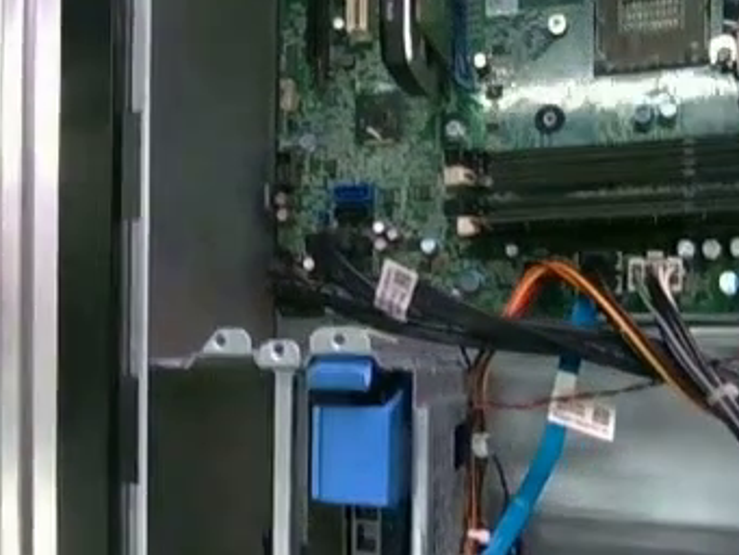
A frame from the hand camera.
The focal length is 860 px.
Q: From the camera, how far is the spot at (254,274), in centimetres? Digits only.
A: 36.4
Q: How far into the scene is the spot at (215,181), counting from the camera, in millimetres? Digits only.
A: 317
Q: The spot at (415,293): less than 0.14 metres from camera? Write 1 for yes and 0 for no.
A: 0
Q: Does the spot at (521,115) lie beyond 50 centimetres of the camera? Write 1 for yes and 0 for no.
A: 0
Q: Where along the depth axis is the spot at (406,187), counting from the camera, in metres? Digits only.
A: 0.385
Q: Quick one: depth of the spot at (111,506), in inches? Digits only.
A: 9.3
